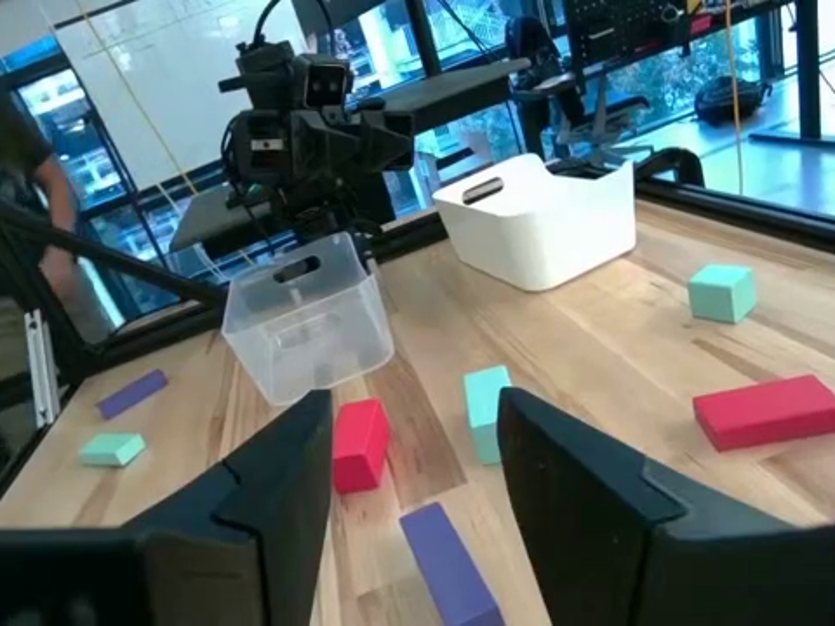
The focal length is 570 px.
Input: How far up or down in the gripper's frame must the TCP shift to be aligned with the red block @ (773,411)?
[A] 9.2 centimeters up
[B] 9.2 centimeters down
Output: [B] 9.2 centimeters down
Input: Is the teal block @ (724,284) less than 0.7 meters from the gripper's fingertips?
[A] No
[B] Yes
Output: [B] Yes
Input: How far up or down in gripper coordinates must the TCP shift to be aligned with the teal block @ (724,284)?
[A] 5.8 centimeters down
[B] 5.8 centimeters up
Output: [A] 5.8 centimeters down
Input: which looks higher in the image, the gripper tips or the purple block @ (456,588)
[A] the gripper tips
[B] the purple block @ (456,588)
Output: [A] the gripper tips
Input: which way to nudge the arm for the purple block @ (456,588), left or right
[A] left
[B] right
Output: [B] right
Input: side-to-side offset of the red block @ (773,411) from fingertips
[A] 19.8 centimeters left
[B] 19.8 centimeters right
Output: [B] 19.8 centimeters right
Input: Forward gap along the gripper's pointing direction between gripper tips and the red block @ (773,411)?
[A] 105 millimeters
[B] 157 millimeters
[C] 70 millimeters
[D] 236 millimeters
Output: [B] 157 millimeters
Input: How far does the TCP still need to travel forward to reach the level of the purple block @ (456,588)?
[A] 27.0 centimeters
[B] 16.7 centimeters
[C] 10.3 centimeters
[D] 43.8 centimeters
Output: [C] 10.3 centimeters
